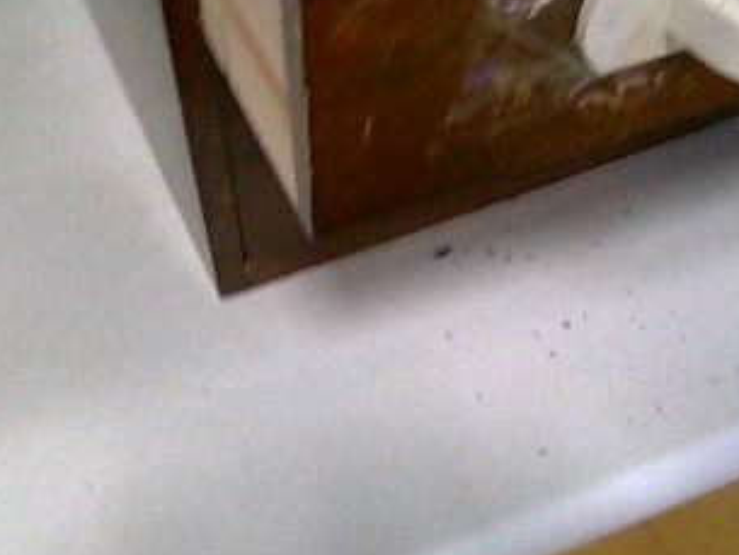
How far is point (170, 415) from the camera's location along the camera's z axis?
33.4 cm

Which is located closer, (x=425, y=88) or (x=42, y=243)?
(x=425, y=88)

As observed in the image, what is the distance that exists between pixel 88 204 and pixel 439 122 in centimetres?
23.6

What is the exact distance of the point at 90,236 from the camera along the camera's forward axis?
15.48 inches

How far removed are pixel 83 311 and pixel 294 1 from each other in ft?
0.73

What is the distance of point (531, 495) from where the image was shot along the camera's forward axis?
31.5 centimetres

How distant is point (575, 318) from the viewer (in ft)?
1.19

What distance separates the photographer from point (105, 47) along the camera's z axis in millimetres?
469

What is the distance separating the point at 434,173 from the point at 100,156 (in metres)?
0.24

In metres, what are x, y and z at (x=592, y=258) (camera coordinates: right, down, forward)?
(0.084, -0.008, 0.381)

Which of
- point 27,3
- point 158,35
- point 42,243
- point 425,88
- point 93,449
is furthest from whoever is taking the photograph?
point 27,3

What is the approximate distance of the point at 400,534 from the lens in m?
0.31

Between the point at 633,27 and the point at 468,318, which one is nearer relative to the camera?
the point at 633,27

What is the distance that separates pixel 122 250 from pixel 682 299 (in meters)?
0.21

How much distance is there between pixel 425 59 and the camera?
0.20 m

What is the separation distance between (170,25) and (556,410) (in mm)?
178

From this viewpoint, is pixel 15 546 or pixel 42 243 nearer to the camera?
pixel 15 546

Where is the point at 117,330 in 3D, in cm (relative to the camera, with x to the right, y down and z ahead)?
(-9.5, 2.0, 36.0)

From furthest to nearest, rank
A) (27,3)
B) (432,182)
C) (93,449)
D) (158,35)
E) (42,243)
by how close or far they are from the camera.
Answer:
(27,3) > (42,243) > (93,449) > (158,35) > (432,182)

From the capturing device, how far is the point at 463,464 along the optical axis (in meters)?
0.32

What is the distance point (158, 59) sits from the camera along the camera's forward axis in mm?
301

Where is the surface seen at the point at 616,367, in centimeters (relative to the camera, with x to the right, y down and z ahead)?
(8.4, 3.0, 34.7)

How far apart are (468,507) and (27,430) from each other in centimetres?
15.1
